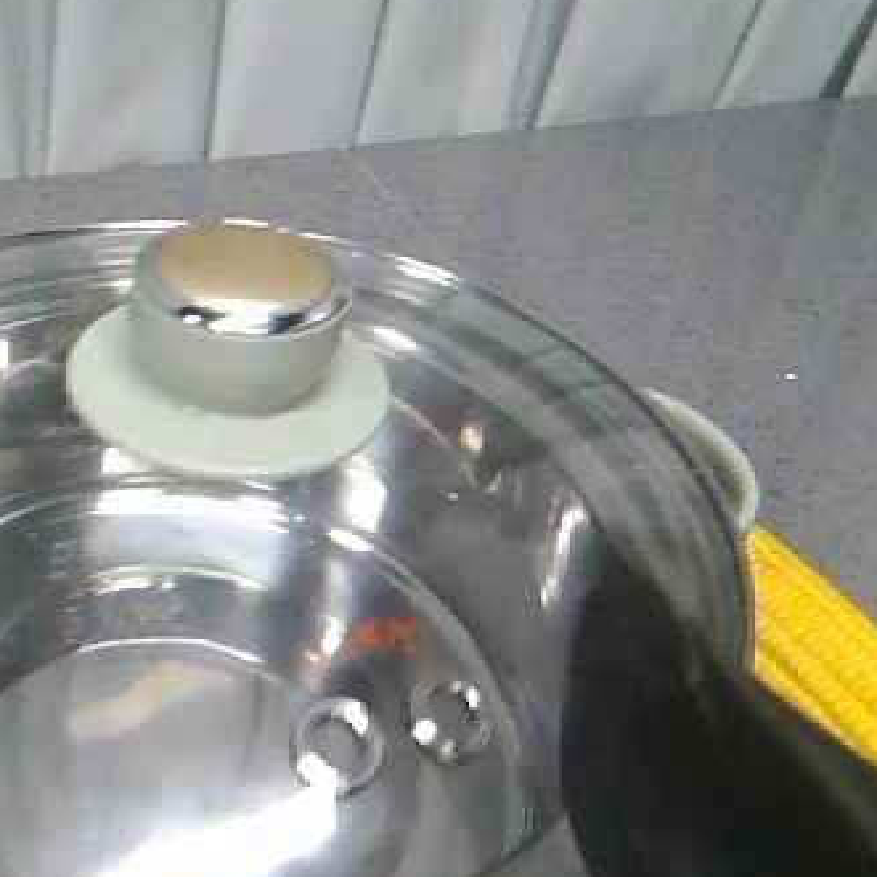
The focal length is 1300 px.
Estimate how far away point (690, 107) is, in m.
0.86
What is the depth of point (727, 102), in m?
0.87
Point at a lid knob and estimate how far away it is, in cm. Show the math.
Position in the image: (237, 303)
Edges: (130, 299), (340, 334)
Apparent span = sqrt((340 - 130)^2 + (334 - 299)^2) = 213 px
Physical span: about 4.3 cm
Depth = focal length * physical span / apparent span = 1300 * 4.3 / 213 = 26.2 cm
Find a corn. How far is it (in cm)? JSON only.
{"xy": [825, 658], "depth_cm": 40.5}
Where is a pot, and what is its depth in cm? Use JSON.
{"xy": [184, 475], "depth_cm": 26.1}
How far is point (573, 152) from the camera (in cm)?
79.0
